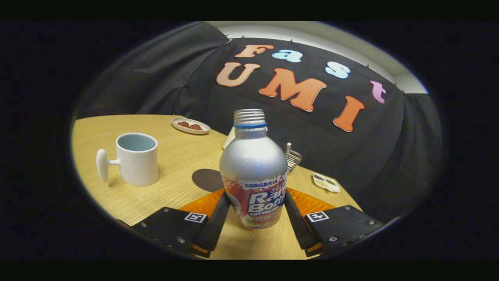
(1) In three-dimensional space, how far apart are the dark round coaster at [206, 179] and the small dish at [326, 182]?
Solution: around 0.569m
(2) Quick check: width of the silver aluminium bottle?
Solution: around 0.059m
(3) From this vantage point, how far off is the wooden table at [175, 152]?
Solution: around 0.325m
